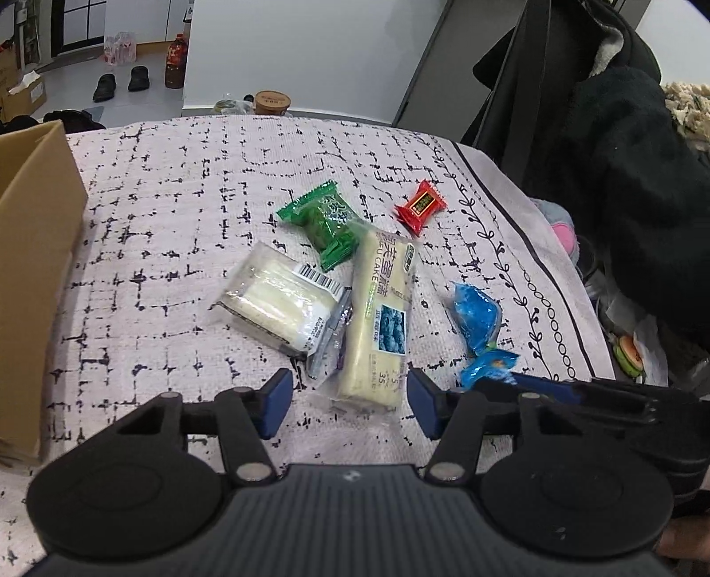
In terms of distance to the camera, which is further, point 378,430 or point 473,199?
point 473,199

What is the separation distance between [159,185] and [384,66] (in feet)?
4.07

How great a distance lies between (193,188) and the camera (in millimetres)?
253

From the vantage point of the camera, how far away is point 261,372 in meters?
0.19

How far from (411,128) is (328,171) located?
45.79 inches

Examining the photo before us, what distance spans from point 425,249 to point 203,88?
120.6cm

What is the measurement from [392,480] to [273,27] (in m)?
1.31

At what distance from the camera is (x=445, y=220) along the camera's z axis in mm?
312

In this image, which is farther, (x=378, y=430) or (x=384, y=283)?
(x=384, y=283)

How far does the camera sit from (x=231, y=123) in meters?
0.32

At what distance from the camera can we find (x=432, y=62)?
3.443ft

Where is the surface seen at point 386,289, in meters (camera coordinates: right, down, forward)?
(0.022, -0.005, 0.208)

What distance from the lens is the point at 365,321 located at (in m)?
0.20

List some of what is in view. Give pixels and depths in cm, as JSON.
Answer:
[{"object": "long cream cake packet", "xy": [382, 320], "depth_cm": 20.1}, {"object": "red bar", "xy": [420, 207], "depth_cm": 28.6}, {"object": "blue packet", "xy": [475, 315], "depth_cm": 22.6}, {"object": "white wrapped cake", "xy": [280, 298], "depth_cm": 19.0}, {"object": "patterned cloth", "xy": [178, 213], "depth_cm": 23.4}, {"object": "green packet", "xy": [326, 222], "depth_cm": 23.2}]

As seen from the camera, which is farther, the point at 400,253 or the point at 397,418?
the point at 400,253

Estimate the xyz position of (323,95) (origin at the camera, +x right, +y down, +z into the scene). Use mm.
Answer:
(-111, -825, 1169)

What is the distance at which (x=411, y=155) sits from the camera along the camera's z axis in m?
0.36

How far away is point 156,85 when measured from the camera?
120.1 cm
